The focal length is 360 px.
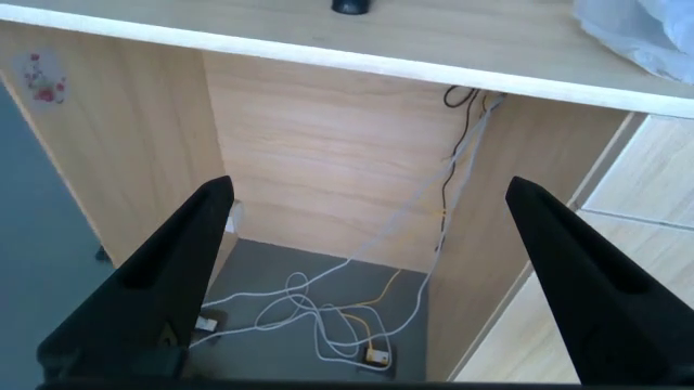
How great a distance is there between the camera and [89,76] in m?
0.602

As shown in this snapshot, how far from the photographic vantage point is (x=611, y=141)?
40.0 centimetres

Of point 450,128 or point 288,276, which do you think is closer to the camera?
point 450,128

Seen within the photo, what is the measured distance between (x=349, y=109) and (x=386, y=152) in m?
0.158

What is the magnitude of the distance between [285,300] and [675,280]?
1.018m

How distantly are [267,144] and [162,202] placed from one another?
1.068ft

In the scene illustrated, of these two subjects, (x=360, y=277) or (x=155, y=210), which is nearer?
(x=155, y=210)

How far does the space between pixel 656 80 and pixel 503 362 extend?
0.576 meters

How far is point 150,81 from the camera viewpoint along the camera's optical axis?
0.738m

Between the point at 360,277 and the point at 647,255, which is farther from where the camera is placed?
the point at 360,277

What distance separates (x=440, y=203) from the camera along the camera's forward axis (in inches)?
42.34

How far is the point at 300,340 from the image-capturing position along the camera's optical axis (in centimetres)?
114.0

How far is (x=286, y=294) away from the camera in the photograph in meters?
1.238

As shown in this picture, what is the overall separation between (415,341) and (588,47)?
3.130ft

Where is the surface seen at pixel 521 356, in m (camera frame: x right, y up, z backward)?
(0.336, -0.301, -0.698)

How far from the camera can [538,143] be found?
57.7 cm

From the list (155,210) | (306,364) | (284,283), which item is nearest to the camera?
(155,210)

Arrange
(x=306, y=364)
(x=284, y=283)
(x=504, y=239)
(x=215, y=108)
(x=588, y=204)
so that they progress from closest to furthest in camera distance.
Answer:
(x=588, y=204) → (x=504, y=239) → (x=215, y=108) → (x=306, y=364) → (x=284, y=283)

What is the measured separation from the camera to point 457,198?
1.045 m

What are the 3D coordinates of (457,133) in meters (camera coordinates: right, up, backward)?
(0.278, 0.179, -0.919)

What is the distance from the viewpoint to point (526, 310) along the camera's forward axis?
1.960 feet

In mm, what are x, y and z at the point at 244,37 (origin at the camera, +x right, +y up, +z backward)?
(-110, 174, -371)

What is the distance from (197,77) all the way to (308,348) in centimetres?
84.8
